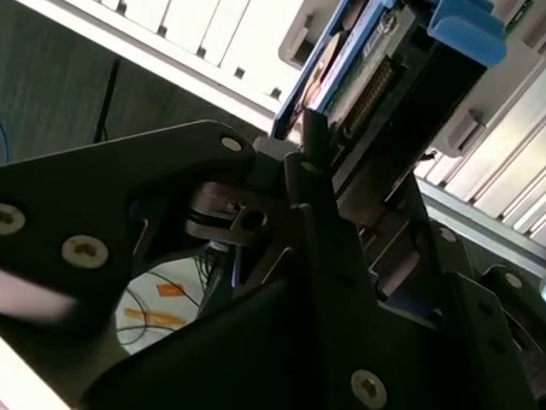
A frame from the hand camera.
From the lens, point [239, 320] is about 3.0 inches away.
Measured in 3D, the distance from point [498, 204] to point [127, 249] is 19.5 inches.
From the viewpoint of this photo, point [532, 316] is 4.2 inches away.
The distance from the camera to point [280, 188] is 4.5 inches.
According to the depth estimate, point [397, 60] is 4.8 inches from the camera.
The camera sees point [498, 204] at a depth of 19.4 inches.
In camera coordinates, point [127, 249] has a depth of 3.0 inches.
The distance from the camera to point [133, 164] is 3.7 inches.
